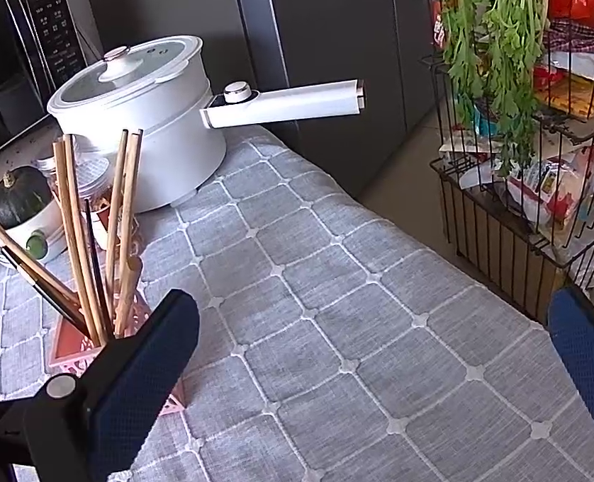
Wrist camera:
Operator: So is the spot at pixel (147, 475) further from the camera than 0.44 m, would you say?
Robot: nope
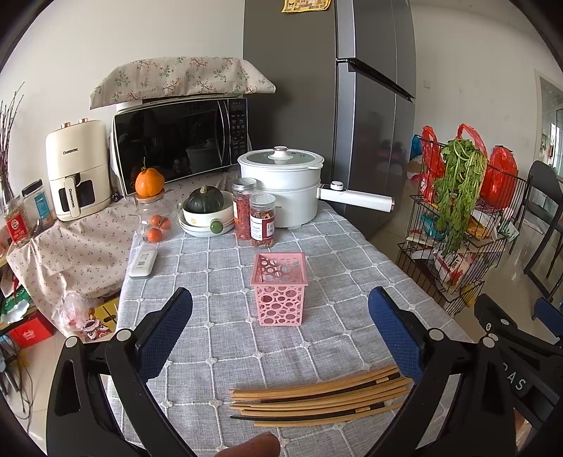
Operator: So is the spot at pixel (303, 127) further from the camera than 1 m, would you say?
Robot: nope
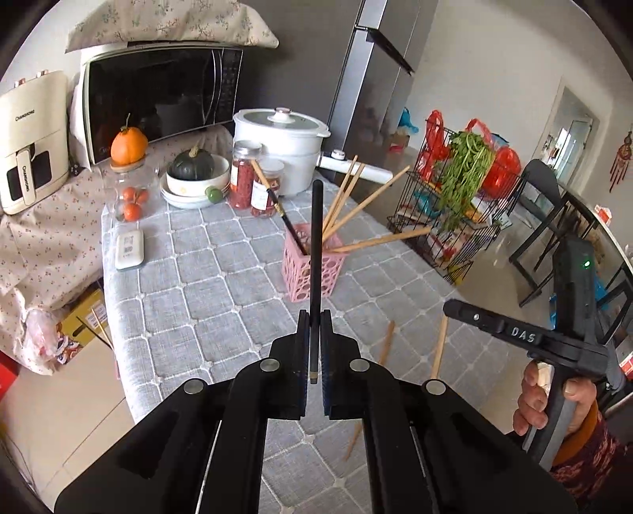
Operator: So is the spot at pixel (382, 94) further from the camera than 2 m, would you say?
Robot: nope
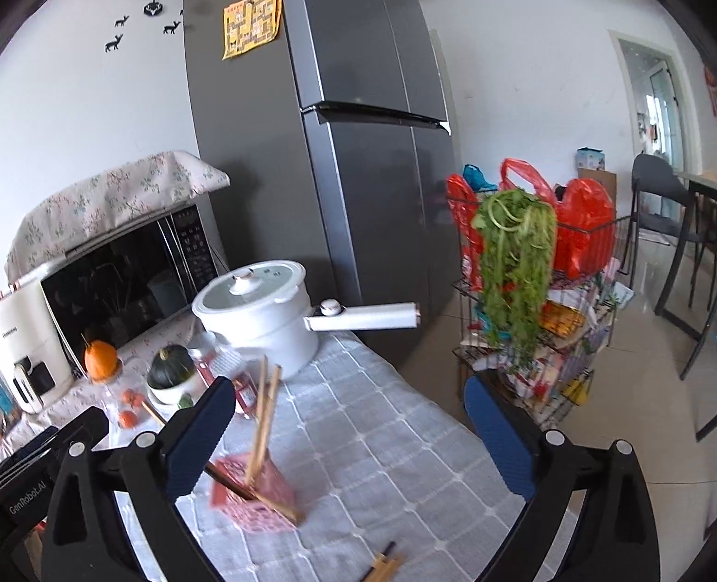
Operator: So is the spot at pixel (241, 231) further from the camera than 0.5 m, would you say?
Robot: yep
